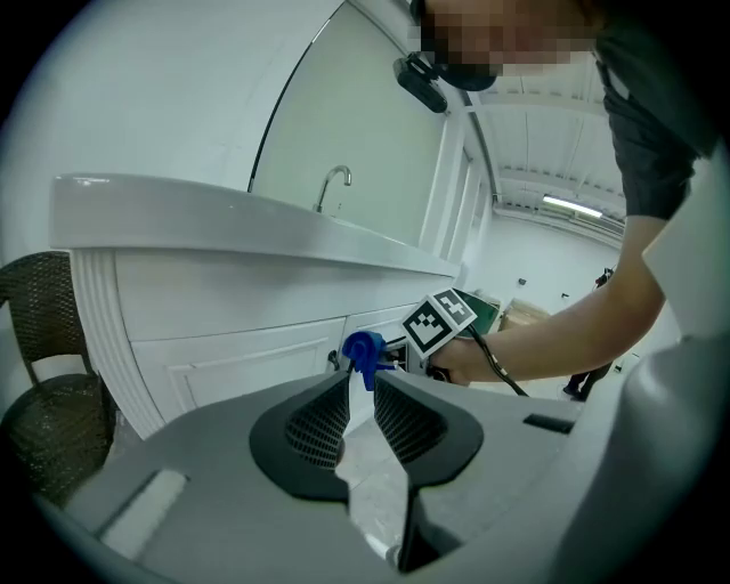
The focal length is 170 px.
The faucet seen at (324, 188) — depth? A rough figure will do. approximately 62cm
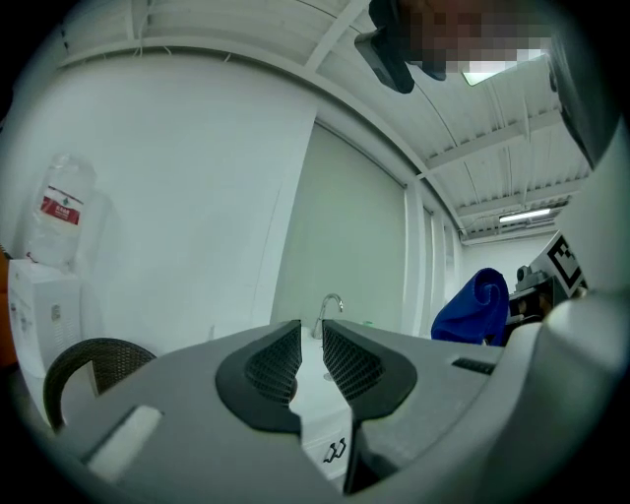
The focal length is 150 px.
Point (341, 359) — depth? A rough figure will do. approximately 8cm
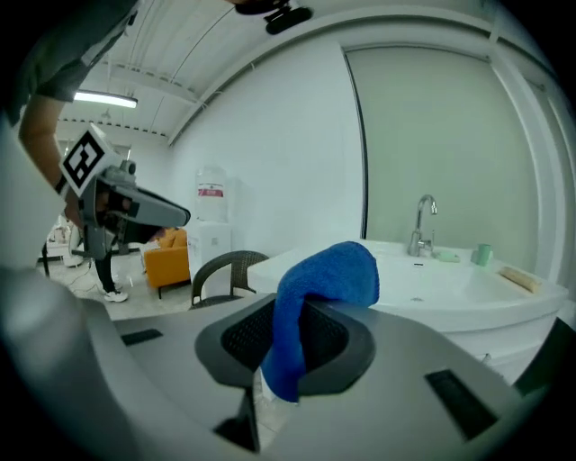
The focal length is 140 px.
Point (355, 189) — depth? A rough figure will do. approximately 65cm
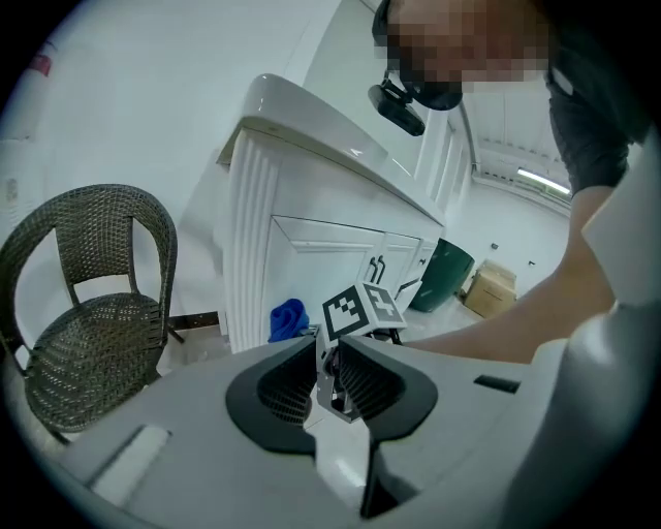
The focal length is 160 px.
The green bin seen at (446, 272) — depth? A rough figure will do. approximately 102cm
